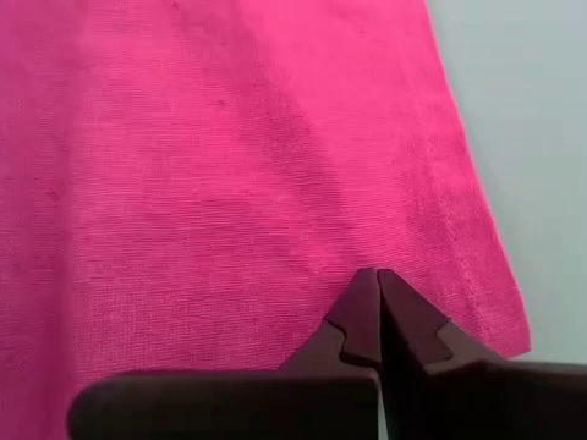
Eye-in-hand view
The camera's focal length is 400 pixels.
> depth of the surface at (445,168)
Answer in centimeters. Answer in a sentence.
The depth of the surface at (445,168) is 11.6 cm.
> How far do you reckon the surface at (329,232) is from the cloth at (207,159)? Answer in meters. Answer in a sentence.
The direct distance between the surface at (329,232) and the cloth at (207,159) works out to 0.038 m.
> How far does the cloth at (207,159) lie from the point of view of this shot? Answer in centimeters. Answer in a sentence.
The range from the camera to the cloth at (207,159) is 10.9 cm.
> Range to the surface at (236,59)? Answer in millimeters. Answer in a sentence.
The distance from the camera to the surface at (236,59) is 117 mm.
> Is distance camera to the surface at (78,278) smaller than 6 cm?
no
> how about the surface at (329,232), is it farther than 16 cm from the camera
no
